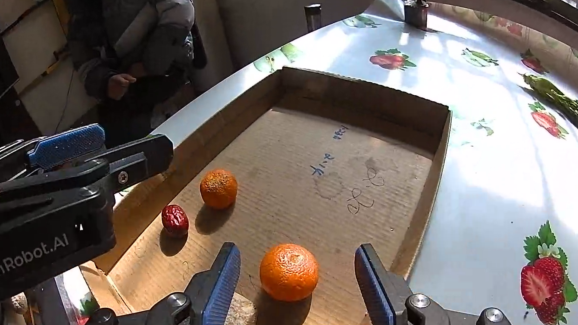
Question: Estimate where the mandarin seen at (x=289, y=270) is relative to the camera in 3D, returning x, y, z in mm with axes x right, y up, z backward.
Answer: (-4, -50, -142)

